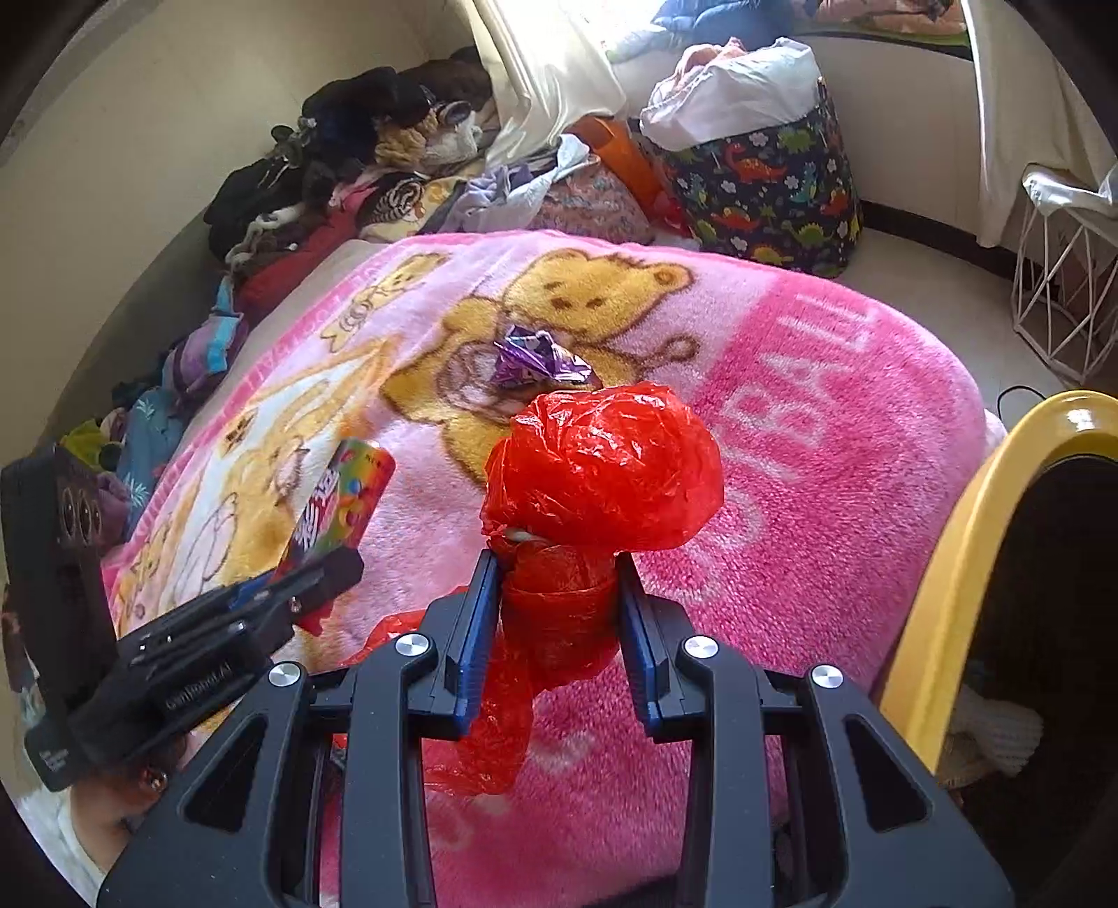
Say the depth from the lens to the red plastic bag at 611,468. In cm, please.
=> 9.8
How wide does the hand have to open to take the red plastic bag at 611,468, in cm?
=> 4.1
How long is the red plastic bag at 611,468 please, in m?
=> 0.062
